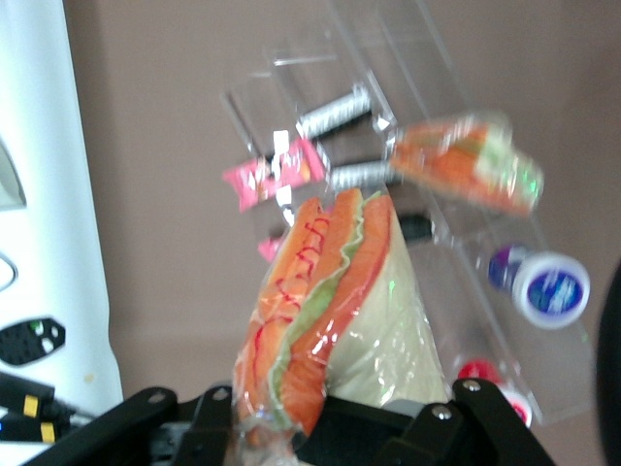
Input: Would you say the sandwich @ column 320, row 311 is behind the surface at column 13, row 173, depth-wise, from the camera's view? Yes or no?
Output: no
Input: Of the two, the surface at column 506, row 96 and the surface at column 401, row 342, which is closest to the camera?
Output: surface at column 401, row 342
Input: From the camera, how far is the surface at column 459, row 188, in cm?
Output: 28.8
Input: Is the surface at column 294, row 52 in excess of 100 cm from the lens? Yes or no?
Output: no
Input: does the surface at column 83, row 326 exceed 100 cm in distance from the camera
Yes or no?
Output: no
